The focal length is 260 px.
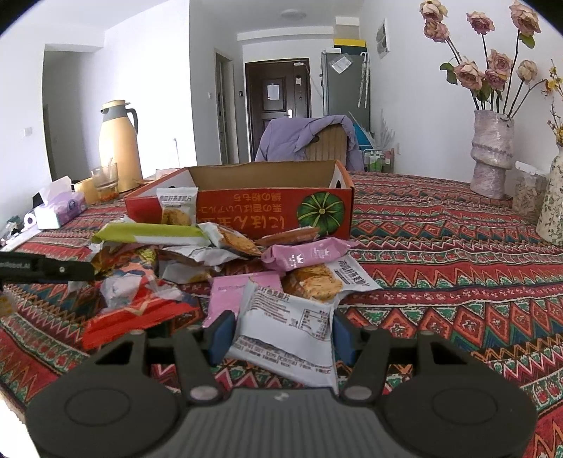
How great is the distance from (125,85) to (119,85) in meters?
0.100

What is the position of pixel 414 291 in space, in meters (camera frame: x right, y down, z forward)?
(0.129, 0.036, 0.231)

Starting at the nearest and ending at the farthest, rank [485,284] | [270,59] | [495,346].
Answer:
1. [495,346]
2. [485,284]
3. [270,59]

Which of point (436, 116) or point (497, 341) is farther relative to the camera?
point (436, 116)

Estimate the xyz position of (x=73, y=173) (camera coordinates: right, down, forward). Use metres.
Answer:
(-3.201, -1.237, 2.908)

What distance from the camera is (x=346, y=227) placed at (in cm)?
32.1

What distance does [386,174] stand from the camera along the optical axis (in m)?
0.705

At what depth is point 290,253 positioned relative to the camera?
0.775ft

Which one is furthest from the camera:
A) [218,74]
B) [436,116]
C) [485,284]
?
[218,74]

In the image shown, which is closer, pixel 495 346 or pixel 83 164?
pixel 495 346

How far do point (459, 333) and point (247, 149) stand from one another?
4855 mm

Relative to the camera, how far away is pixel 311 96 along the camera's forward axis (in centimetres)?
410.8

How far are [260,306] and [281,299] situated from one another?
0.012 m

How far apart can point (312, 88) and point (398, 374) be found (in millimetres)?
4973

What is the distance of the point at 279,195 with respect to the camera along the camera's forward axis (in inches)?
12.17

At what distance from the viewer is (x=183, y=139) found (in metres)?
2.622

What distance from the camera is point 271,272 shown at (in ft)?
0.778

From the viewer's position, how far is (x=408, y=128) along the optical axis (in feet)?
4.852

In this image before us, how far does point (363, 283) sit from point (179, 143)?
302.0 centimetres

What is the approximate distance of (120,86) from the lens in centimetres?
229.1

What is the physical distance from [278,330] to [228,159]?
4.165 meters

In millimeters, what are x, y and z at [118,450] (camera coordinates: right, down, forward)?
(-31, 37, 32)
